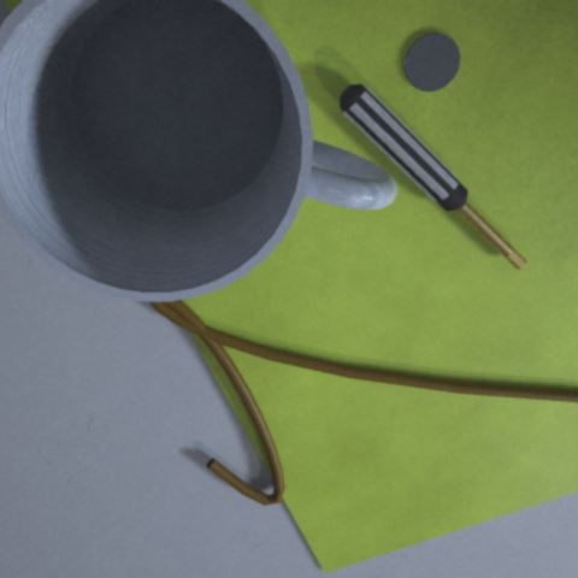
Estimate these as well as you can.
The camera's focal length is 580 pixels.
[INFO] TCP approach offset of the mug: 0.182 m
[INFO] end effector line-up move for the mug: Left by 0.042 m; up by 0.014 m
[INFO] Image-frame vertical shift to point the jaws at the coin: Up
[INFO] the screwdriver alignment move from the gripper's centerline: Right by 0.068 m; up by 0.007 m
